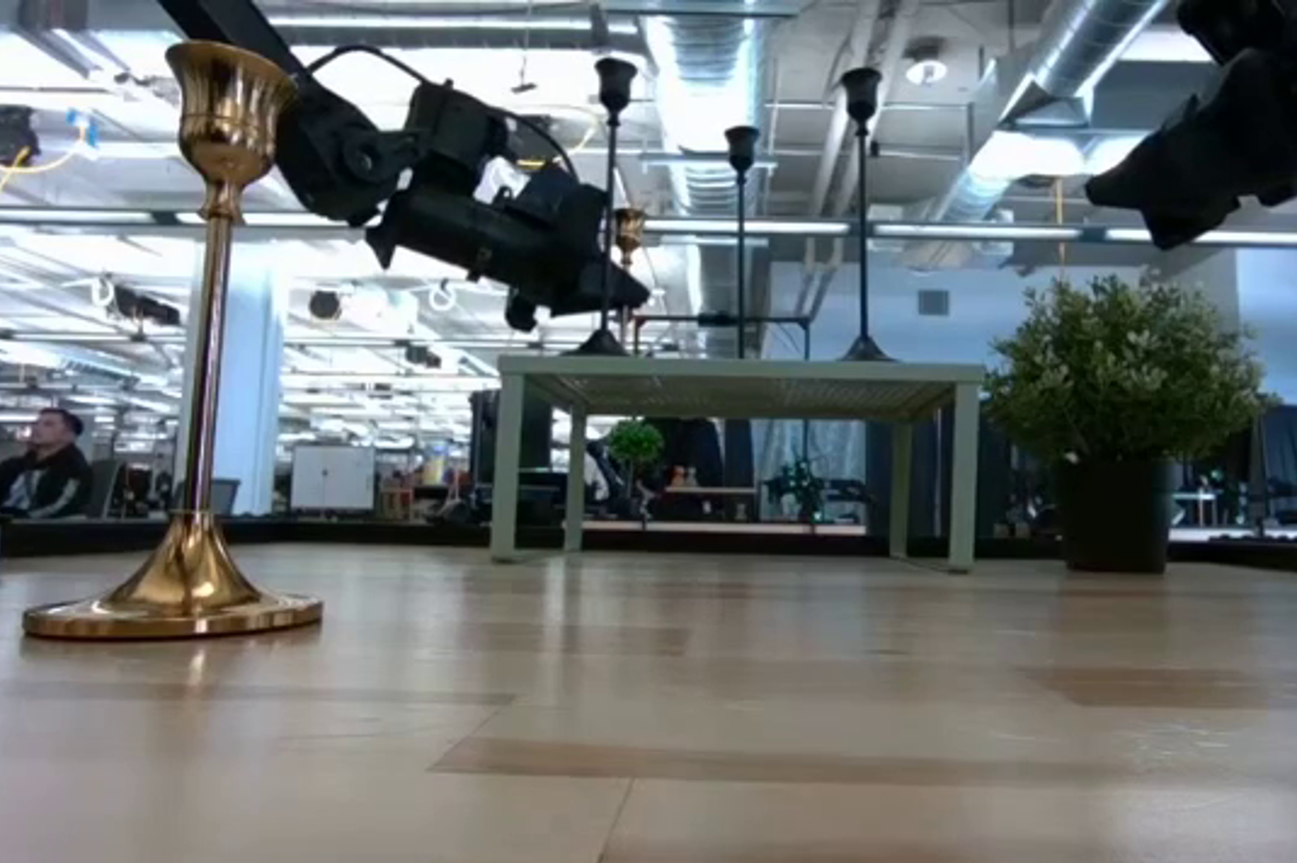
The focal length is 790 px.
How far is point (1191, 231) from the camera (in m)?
0.425
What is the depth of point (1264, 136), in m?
0.341
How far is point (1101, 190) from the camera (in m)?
0.361
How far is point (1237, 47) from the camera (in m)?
0.378
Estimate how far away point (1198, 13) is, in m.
0.383
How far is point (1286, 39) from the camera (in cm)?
35.7
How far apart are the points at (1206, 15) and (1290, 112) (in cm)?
8.3
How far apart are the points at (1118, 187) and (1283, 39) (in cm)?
9.9
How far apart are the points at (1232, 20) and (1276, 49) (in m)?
0.024
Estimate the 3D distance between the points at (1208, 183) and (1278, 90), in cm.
4.2
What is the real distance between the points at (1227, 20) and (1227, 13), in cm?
0.4
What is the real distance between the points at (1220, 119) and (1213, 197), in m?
0.033
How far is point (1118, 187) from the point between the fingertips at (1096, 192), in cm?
0.9
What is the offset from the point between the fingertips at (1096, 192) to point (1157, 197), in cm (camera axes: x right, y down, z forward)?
2.3, 0.5, -1.0
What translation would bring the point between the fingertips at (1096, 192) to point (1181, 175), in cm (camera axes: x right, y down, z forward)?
3.2, -0.4, -1.3
